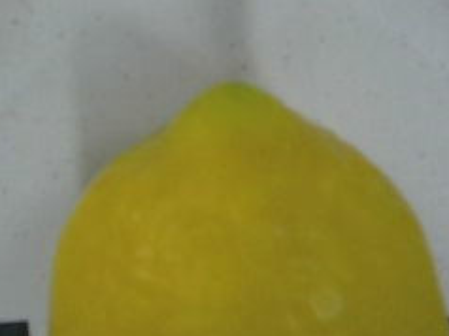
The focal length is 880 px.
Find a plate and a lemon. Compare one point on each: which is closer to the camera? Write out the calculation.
Plate: at (21, 65), depth ≈ 15.3 cm
Lemon: at (236, 329), depth ≈ 11.2 cm
Compare the depths: 11.2 < 15.3
Answer: lemon
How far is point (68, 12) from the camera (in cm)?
15.1
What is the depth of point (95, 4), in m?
0.151
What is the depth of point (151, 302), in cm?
11.6
